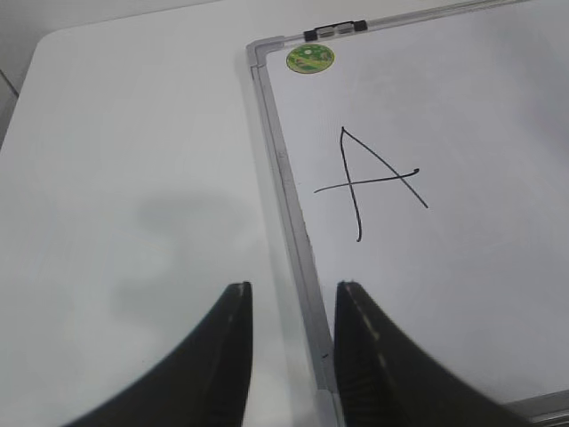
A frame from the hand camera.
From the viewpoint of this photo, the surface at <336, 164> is 47.5 centimetres away.
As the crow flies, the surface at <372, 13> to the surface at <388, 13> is 2.5 centimetres.
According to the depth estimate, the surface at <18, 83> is 74.1 centimetres from the camera.
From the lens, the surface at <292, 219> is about 43.5 centimetres away.
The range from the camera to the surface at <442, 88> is 53.5 centimetres.
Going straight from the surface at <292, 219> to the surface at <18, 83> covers 58.9 centimetres.
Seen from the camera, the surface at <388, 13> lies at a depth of 65.6 centimetres.
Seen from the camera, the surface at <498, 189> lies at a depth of 43.7 centimetres.
